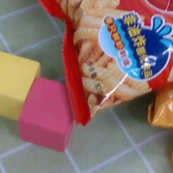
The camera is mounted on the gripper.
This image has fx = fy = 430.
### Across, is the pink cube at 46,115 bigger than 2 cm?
Yes.

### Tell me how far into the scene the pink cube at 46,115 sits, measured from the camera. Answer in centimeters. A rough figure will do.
31 cm.

